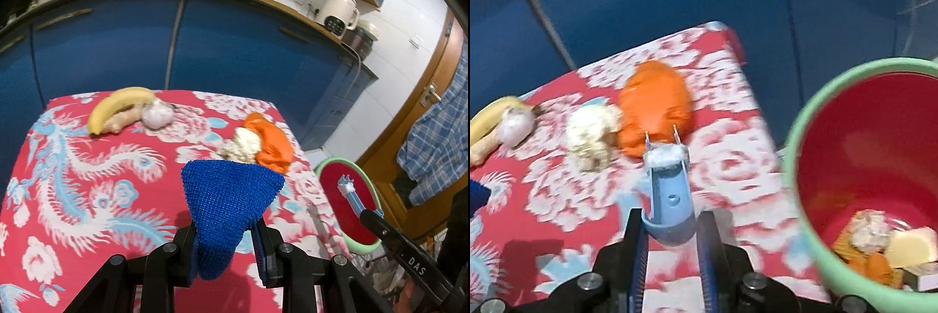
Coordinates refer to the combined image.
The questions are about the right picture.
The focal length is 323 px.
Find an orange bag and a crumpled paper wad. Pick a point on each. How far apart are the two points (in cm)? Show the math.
Orange bag: pixel (655, 109), depth ~ 26.9 cm
Crumpled paper wad: pixel (591, 130), depth ~ 28.1 cm
Gap in the image plane ~ 6.1 cm
Depth gap = 28.1 - 26.9 = 1.2 cm
Straight-line distance = sqrt(gap in the image plane**2 + depth gap**2) = sqrt(6.1**2 + 1.2**2) = 6.2 cm
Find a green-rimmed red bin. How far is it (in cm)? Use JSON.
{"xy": [910, 177], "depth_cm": 33.3}
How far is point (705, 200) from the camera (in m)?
0.234
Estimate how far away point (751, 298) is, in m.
0.073
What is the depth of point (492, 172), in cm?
35.8
